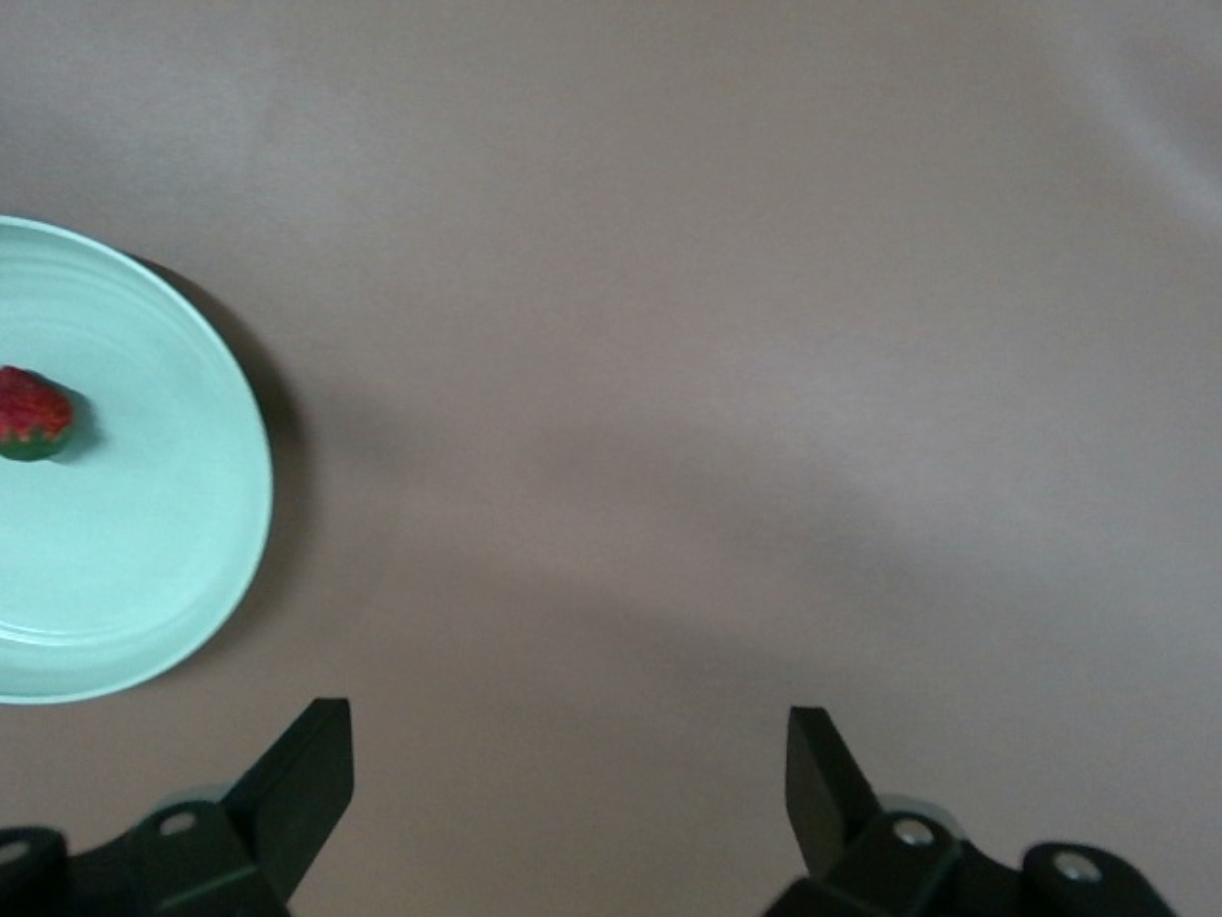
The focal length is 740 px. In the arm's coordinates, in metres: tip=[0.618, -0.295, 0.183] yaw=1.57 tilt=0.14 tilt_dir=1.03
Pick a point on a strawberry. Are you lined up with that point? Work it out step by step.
Strawberry: at (35, 411)
Going straight down, the gripper lands at: (548, 538)
Offset right in the image ≈ -0.201 m
Offset up in the image ≈ 0.067 m
Image right, in the arm's axes = (cos(yaw), sin(yaw)) = (cos(1.57), sin(1.57)) = (0.001, 1.000)
Image up, in the arm's axes = (-sin(yaw), cos(yaw)) = (-1.000, 0.001)
Move = offset right · image right + offset up · image up = -0.201 · (0.001, 1.000) + 0.067 · (-1.000, 0.001) = (-0.067, -0.201) m
Goal = tip + move = (0.618, -0.295) + (-0.067, -0.201) = (0.551, -0.496) m
Length of the move = √((-0.067)² + (-0.201)²) = 0.212 m
Lined up (within 0.02 m)? 0.212 ≥ 0.02, so no
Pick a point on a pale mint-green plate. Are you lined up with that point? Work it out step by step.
Pale mint-green plate: at (134, 533)
Going straight down, the gripper lands at: (548, 538)
Offset right in the image ≈ -0.179 m
Offset up in the image ≈ 0.011 m
Image right, in the arm's axes = (cos(yaw), sin(yaw)) = (cos(1.57), sin(1.57)) = (0.001, 1.000)
Image up, in the arm's axes = (-sin(yaw), cos(yaw)) = (-1.000, 0.001)
Move = offset right · image right + offset up · image up = -0.179 · (0.001, 1.000) + 0.011 · (-1.000, 0.001) = (-0.011, -0.179) m
Goal = tip + move = (0.618, -0.295) + (-0.011, -0.179) = (0.607, -0.474) m
Length of the move = √((-0.011)² + (-0.179)²) = 0.179 m
Lined up (within 0.02 m)? 0.179 ≥ 0.02, so no
